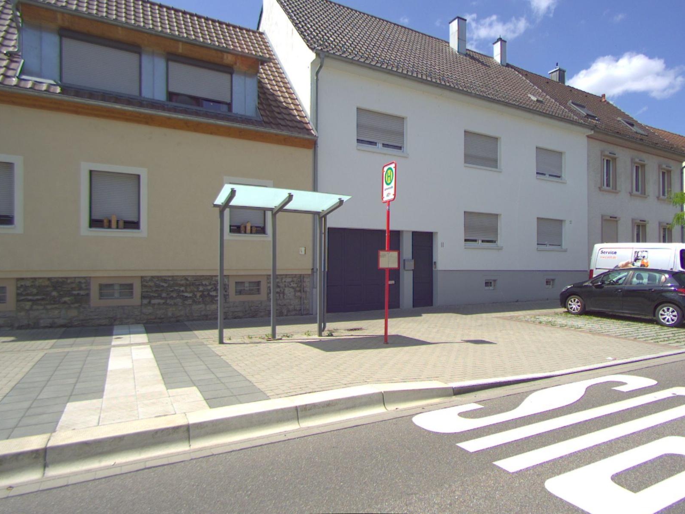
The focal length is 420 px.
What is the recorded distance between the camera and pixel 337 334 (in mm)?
9513

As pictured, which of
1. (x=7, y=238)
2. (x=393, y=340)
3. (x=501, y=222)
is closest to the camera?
(x=393, y=340)

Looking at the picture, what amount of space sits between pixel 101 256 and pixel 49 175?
6.40 feet

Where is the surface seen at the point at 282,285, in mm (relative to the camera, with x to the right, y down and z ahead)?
(-1699, 775, 12070)

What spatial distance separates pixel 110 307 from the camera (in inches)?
399

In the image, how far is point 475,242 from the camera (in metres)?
15.8

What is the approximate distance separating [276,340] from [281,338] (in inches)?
6.3

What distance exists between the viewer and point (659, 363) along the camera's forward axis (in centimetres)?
669

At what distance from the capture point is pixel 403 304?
45.8 ft

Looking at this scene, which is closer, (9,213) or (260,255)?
(9,213)

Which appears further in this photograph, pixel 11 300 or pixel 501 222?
pixel 501 222

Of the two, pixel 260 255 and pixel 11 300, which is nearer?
pixel 11 300

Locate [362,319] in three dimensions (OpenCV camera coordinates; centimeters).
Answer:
(57, 170, 1184)

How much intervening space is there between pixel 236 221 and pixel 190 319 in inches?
107

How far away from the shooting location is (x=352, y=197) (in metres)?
13.1

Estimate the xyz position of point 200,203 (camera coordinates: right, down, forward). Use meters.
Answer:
(-3.62, -1.31, 10.99)

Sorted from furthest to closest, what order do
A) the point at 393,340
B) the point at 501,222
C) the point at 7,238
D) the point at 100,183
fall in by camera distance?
the point at 501,222
the point at 100,183
the point at 7,238
the point at 393,340

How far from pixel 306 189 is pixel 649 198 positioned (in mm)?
19403

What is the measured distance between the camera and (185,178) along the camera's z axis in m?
10.8

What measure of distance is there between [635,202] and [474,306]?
12.5 m

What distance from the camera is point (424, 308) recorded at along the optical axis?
1446cm

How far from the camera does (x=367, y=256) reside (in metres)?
13.7

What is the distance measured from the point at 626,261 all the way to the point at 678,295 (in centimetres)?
419
